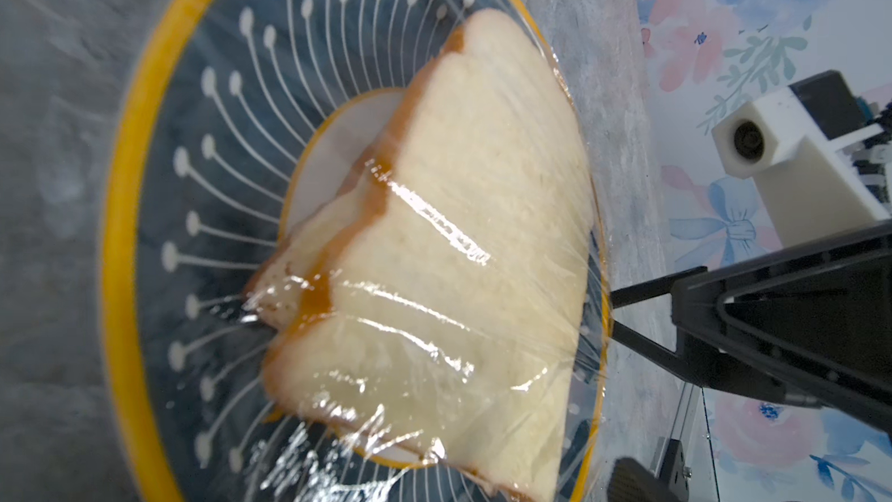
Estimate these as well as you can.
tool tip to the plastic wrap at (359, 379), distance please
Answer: 3.5 cm
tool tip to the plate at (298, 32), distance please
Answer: 11.1 cm
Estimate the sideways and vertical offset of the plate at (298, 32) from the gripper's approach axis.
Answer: 3.6 cm left and 9.2 cm up
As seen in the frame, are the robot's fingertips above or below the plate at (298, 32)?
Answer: below
